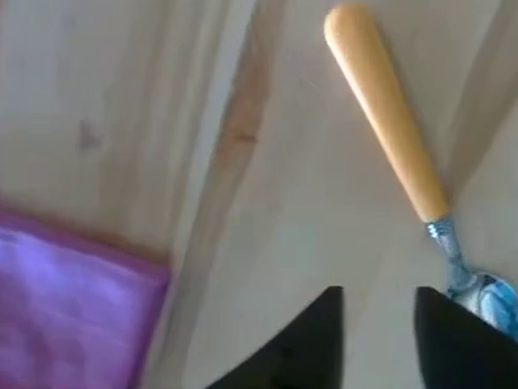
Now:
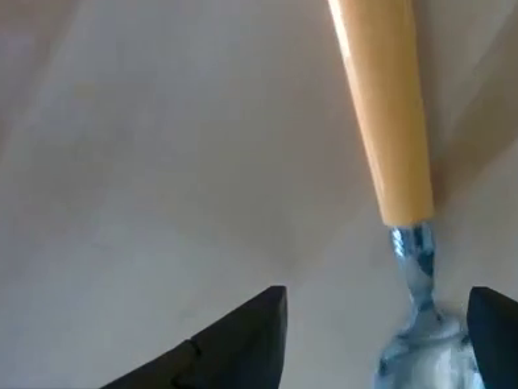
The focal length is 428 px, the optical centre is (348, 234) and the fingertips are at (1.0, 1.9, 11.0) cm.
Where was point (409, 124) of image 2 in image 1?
[422, 164]
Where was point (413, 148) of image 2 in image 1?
[427, 176]
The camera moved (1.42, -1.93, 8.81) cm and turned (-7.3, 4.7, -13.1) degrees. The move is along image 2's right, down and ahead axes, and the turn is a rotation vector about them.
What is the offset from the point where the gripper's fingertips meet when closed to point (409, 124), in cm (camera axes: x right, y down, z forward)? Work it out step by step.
Same point in image 1: (422, 164)
Lens distortion: small
Corrected for the turn = (422, 164) rotated by (7.3, -4.7, 13.1) degrees = (408, 123)
Disparity in x = 408 - 409 = -1 px, too small to triangulate
Estimated depth ≈ 10.2 cm
Right of the camera = (x - centre x) · depth / focal length = (409 - 348) · 10.2 / 428 = 1.5 cm
Down from the camera = (y - centre y) · depth / focal length = (124 - 234) · 10.2 / 428 = -2.6 cm
Offset = (right, down, depth) - fingertips = (1.5, -2.6, 10.2) - (1.0, 1.9, 11.0) = (0.5, -4.5, -0.8) cm
Between the fingers? no
